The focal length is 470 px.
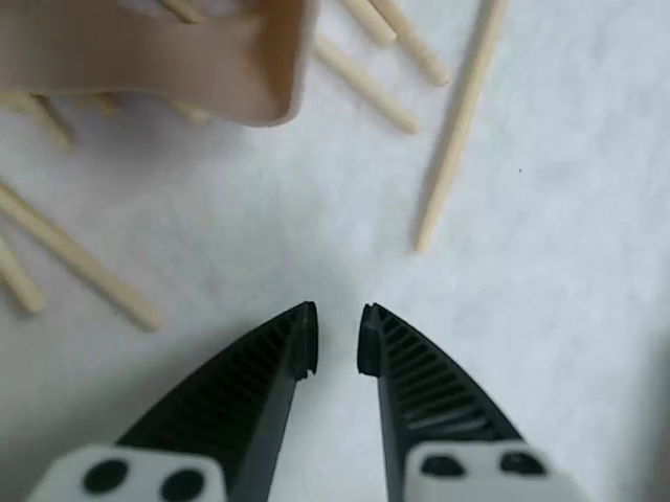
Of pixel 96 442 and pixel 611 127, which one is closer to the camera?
pixel 96 442

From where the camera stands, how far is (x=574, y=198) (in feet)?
0.49

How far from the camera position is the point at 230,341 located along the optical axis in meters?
0.13

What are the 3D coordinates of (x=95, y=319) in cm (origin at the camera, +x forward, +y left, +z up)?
(12.9, 6.7, -1.9)

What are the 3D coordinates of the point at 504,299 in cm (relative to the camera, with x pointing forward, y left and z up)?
(14.3, -4.9, -1.5)

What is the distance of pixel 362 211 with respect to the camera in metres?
0.14

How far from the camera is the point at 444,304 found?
0.14m

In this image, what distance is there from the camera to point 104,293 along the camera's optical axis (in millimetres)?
130

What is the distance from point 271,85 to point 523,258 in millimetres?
91

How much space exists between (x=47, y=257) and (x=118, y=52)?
0.06m

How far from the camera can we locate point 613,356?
5.76 inches

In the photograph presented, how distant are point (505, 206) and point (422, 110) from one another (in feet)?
0.13

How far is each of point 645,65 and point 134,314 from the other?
176mm

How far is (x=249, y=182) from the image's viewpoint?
13.6cm

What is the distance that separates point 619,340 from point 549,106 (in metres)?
0.08

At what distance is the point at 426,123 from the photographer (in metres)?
0.14

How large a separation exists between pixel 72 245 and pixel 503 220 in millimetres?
124

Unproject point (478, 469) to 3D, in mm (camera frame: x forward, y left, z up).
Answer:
(74, -21, -34)

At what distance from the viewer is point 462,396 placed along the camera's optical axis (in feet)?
0.31
